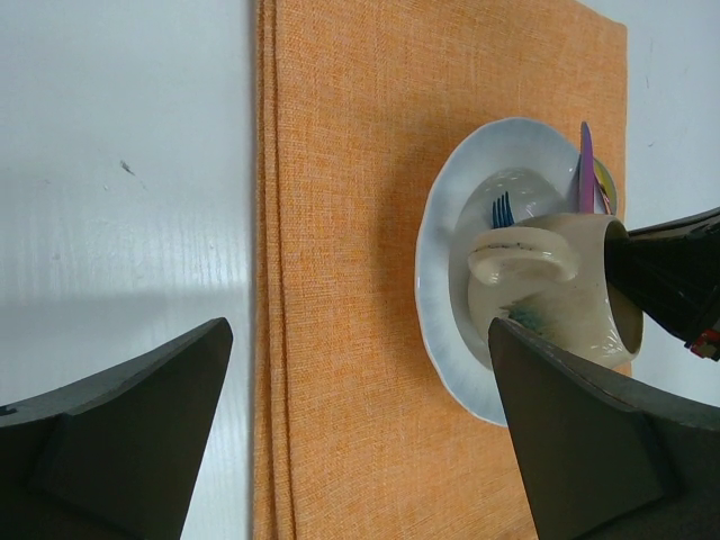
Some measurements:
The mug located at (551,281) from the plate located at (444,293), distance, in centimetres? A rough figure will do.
6 centimeters
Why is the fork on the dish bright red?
It isn't red; it's blue.
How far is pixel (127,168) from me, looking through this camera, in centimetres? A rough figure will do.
21 centimeters
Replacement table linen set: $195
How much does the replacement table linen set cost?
$195
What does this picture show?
A cream mug lies on its side on a pale dish with some cutlery, on an orange cloth, with dark gripper parts in view.
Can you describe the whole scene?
An orange woven cloth is spread on a white surface, with a pale dish on its right side. A cream mug lies tipped over on the dish, along with a blue fork and a purple-handled utensil. Dark gripper fingers reach in from the bottom, and another dark object extends in from the right by the mug's opening.
